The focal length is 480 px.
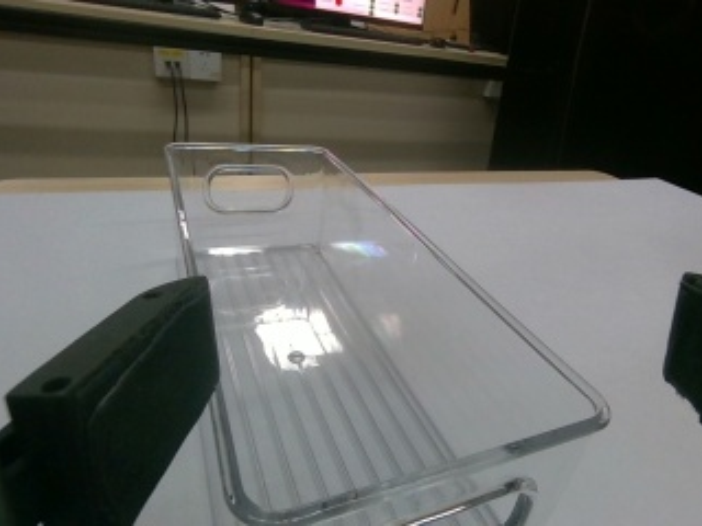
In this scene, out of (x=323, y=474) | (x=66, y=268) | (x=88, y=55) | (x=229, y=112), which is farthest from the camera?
(x=229, y=112)

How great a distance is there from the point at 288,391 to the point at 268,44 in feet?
4.655

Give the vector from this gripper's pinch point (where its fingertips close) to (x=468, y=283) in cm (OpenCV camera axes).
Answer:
(2.5, 0.0, 6.7)

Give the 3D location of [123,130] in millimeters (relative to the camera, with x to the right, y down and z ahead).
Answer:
(-647, -381, 1423)

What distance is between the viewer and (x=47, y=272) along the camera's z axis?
0.972 ft

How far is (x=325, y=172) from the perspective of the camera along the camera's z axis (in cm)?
32.0

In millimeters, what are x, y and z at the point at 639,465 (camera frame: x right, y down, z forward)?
(129, 91, 201)

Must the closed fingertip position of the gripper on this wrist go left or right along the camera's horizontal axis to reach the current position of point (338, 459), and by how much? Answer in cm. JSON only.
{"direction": "left", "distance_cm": 2.4}

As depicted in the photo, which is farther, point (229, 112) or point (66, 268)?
point (229, 112)

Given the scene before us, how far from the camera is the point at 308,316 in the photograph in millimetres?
278

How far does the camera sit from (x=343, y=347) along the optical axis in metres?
0.256

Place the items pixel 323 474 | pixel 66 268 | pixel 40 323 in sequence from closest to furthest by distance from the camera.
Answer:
1. pixel 323 474
2. pixel 40 323
3. pixel 66 268

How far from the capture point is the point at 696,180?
1032 millimetres

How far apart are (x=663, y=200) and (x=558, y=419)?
54.0 cm

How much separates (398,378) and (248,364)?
74 millimetres

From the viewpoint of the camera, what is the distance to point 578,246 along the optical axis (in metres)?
0.409

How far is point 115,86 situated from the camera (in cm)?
136.8

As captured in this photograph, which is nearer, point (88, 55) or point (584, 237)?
point (584, 237)

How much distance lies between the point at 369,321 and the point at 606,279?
207 mm

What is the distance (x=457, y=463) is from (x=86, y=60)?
59.83 inches

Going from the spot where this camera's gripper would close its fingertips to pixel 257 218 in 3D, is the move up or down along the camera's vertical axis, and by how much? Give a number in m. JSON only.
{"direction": "up", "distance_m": 0.038}

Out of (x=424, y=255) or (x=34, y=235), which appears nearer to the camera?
(x=424, y=255)

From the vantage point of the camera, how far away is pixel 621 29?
4.019ft

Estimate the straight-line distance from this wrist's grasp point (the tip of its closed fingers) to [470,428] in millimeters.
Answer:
111

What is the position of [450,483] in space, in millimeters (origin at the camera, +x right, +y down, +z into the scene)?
(25, 54, 114)

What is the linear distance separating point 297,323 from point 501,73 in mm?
1561

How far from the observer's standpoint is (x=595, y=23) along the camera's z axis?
1320 mm
